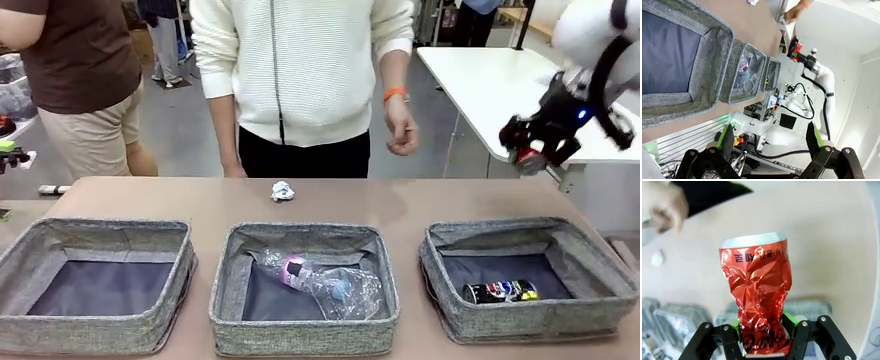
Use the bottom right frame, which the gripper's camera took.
The can at x=755, y=289 and pixel x=745, y=271 sit about 1.5 centimeters from each other.
Between pixel x=671, y=285 and pixel x=740, y=278, the nearer to the camera turns out to be pixel x=740, y=278.
Weighing pixel x=745, y=271 against pixel x=704, y=311 for camera distance, the nearer is pixel x=745, y=271.
Looking at the can at x=755, y=289 and pixel x=836, y=293, what sits nearer the lens is the can at x=755, y=289.
